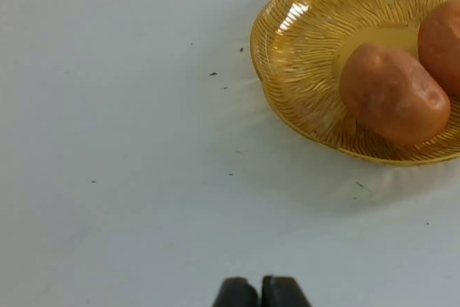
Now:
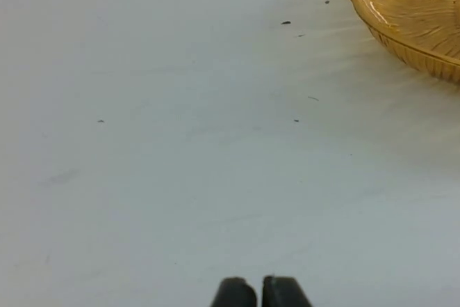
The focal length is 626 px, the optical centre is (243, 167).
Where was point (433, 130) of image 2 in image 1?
[317, 178]
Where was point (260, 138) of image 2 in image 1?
[206, 191]
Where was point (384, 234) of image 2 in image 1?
[289, 265]
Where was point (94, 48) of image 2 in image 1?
[69, 106]
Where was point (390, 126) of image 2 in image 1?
[290, 176]
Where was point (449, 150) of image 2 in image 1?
[327, 195]
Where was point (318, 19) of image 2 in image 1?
[236, 69]
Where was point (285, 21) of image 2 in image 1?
[213, 72]
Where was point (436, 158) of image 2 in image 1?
[318, 202]
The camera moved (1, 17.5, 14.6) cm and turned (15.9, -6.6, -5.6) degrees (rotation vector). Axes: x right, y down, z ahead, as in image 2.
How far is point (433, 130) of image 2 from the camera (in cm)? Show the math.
In image 1: (317, 178)
Lens distortion: small
Without the rotation = (317, 178) rotated by (-15.9, 6.6, 5.6) degrees = (387, 371)
Parallax in y = 371 - 130 = 241 px
Pixels from centre = 371 - 167 = 204 px
Depth = (focal length · move down - pixels from centre · move ahead) / parallax = (626 · 17.5 - 204 · 14.6) / 241 = (10955 - 2978.4) / 241 = 7976.6 / 241 = 33.1 cm
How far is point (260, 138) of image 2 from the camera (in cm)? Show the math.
In image 1: (206, 191)
Lens distortion: small
Without the rotation = (206, 191) rotated by (-15.9, 6.6, 5.6) degrees = (267, 371)
Parallax in y = 371 - 138 = 233 px
Pixels from centre = 371 - 167 = 204 px
Depth = (focal length · move down - pixels from centre · move ahead) / parallax = (626 · 17.5 - 204 · 14.6) / 233 = (10955 - 2978.4) / 233 = 7976.6 / 233 = 34.2 cm
